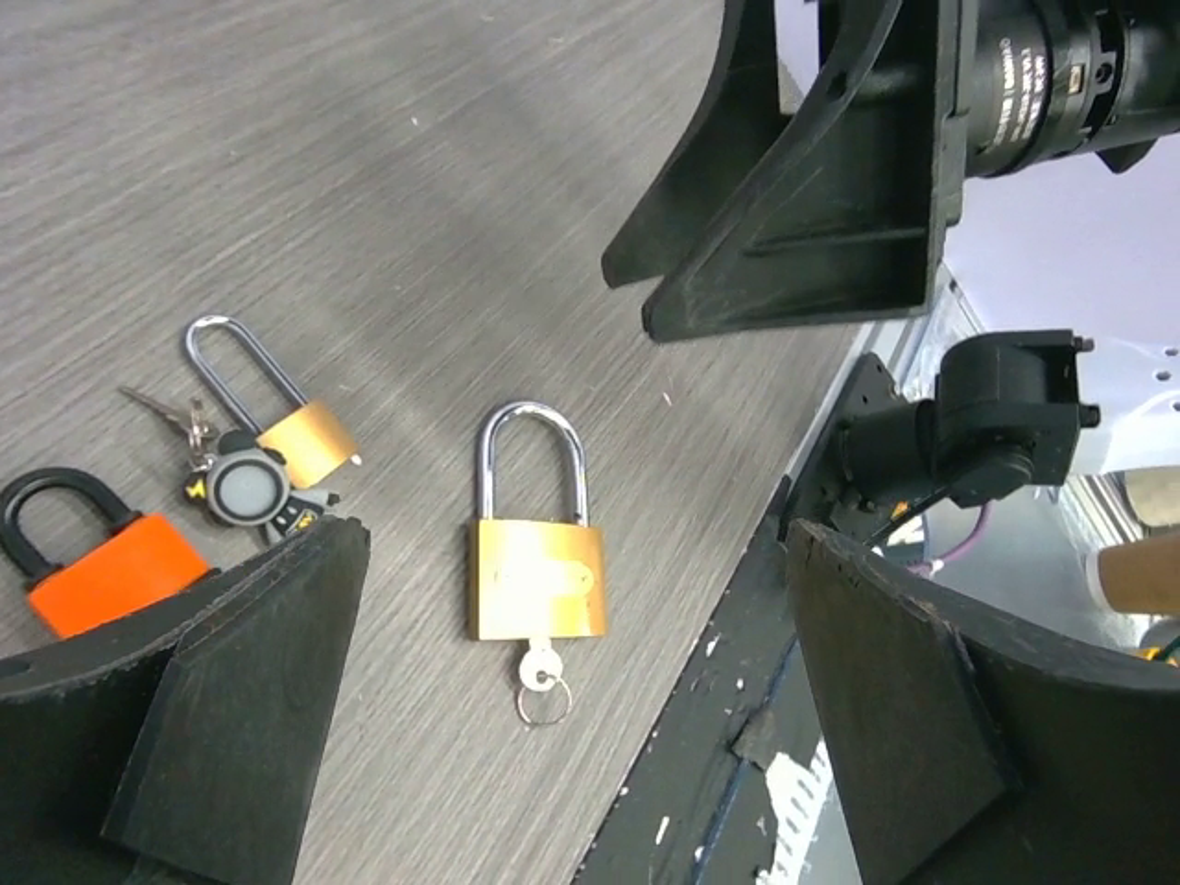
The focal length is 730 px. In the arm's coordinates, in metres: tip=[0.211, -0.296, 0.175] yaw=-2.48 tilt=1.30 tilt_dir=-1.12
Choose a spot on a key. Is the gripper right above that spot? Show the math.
Key: pixel (537, 673)
Spot straight below the gripper: (326, 616)
Offset right in the image ≈ 0.093 m
Offset up in the image ≈ -0.018 m
Image right, in the arm's axes = (cos(yaw), sin(yaw)) = (cos(-2.48), sin(-2.48)) = (-0.789, -0.614)
Image up, in the arm's axes = (-sin(yaw), cos(yaw)) = (0.614, -0.789)
Move = offset right · image right + offset up · image up = 0.093 · (-0.789, -0.614) + (-0.018) · (0.614, -0.789) = (-0.084, -0.043) m
Target = tip + move = (0.211, -0.296) + (-0.084, -0.043) = (0.127, -0.339) m
Length of the move = √((-0.084)² + (-0.043)²) = 0.094 m
Lined up (within 0.02 m)? 0.094 ≥ 0.02, so no
